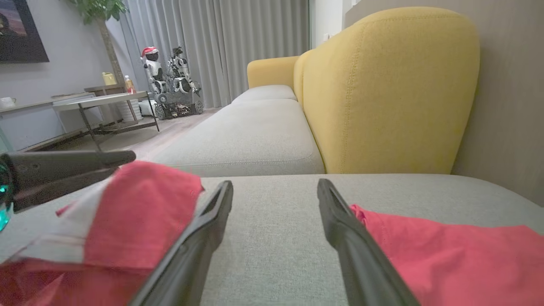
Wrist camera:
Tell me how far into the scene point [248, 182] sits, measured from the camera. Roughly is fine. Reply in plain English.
0.4 m, roughly.

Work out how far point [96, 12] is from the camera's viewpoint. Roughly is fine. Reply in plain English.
2.5 m, roughly.

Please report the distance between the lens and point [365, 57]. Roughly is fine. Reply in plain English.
It's about 0.4 m away.

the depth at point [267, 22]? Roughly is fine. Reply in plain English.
It's roughly 3.2 m from the lens.

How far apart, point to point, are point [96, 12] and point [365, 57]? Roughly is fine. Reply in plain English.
Somewhere around 3.6 m.

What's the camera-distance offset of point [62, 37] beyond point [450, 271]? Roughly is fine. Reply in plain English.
About 2.1 m.

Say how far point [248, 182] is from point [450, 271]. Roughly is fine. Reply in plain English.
They're about 0.3 m apart.

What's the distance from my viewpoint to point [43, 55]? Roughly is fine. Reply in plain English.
2.0 m, roughly.

